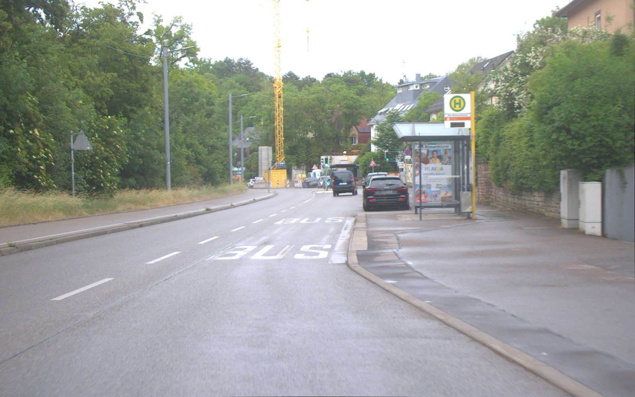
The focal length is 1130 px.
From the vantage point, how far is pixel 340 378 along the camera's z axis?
8.47 m

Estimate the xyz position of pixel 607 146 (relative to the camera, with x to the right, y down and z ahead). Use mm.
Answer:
(5946, -974, 23112)

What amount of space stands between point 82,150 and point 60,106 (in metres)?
2.41

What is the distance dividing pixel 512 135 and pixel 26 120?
56.1ft

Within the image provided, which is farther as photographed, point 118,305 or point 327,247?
point 327,247

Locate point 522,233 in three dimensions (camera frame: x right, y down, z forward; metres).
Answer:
(4.18, 0.78, 22.96)

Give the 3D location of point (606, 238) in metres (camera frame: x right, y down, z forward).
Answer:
(5.46, 0.81, 21.27)

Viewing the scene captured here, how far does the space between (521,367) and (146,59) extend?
192 feet

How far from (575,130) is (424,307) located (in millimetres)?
11804

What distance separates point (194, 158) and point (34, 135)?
36.4m

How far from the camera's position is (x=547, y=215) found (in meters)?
29.3

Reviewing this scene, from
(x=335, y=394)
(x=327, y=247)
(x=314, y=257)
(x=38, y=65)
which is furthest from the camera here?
(x=38, y=65)

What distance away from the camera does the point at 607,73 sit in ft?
76.3

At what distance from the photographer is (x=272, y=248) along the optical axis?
2236 centimetres

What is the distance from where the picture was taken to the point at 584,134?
2352 centimetres

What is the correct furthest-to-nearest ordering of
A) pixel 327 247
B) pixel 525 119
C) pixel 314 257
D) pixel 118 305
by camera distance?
pixel 525 119 → pixel 327 247 → pixel 314 257 → pixel 118 305

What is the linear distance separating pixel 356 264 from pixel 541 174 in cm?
1484

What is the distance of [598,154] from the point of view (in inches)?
916

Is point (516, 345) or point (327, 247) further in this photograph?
point (327, 247)

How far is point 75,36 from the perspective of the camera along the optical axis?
210 feet

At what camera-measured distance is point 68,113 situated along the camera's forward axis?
4301 cm

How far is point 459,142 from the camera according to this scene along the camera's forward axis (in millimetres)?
36006
